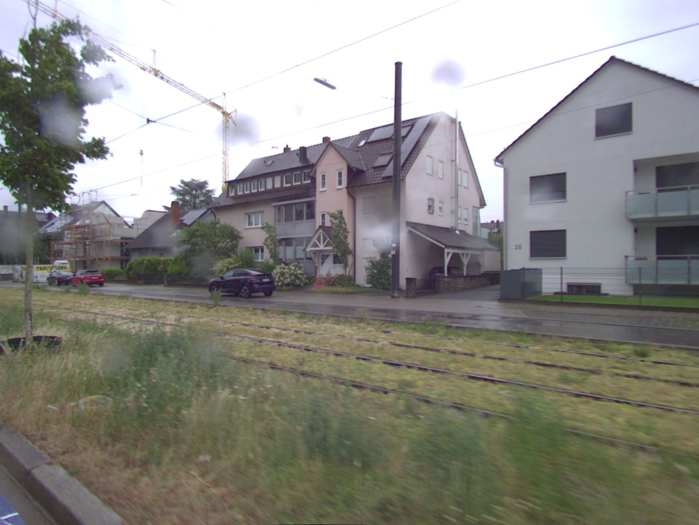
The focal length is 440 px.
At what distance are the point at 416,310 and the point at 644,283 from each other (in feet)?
35.8

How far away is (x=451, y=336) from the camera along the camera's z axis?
10.2 m

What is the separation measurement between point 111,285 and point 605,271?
131 ft

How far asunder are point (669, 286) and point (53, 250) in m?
71.9

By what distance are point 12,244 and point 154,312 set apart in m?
57.6

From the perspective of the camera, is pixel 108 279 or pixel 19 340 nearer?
pixel 19 340

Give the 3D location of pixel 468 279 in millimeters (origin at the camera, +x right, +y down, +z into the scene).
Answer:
(7243, 1031, 27214)

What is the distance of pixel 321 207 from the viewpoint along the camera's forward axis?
100 feet

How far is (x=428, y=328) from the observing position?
35.4ft

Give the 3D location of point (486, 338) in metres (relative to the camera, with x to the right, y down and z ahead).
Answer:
(3.01, 1.63, 9.85)

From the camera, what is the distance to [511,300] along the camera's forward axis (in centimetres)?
1887

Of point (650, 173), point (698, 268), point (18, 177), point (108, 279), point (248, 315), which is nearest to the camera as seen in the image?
point (18, 177)

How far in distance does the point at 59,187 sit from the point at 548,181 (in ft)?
72.8

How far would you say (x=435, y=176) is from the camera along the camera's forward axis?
101 feet

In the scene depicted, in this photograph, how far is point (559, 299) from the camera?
63.4ft

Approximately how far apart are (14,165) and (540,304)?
17592mm

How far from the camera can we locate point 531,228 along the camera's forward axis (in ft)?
76.9

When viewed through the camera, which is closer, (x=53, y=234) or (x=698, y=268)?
(x=698, y=268)

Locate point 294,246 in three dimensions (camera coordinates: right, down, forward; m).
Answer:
(-4.14, -1.16, 32.17)

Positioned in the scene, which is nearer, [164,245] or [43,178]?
[43,178]

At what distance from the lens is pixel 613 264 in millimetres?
21285

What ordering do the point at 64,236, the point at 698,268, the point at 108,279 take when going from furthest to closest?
the point at 64,236 → the point at 108,279 → the point at 698,268

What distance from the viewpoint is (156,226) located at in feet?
166
